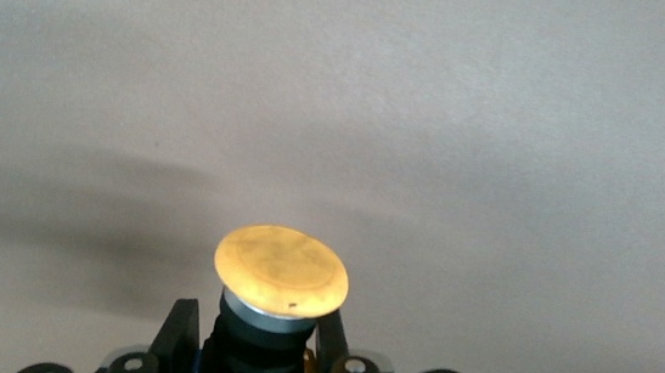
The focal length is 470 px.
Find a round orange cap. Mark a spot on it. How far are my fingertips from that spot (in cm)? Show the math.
Where the fingertips would meet: at (256, 346), depth ~ 16.4 cm
Round orange cap: at (280, 271), depth ~ 12.6 cm
Forward = object depth - fingertip depth = 12.6 - 16.4 = -3.8 cm
Right of the fingertips ~ 0.9 cm
Down from the fingertips ~ -3.5 cm
Distance = sqrt(forward**2 + right**2 + down**2) = sqrt((-3.8)**2 + 0.9**2 + (-3.5)**2) = 5.2 cm
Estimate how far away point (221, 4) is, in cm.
21.3
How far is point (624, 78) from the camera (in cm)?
25.2
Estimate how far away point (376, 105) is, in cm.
23.5
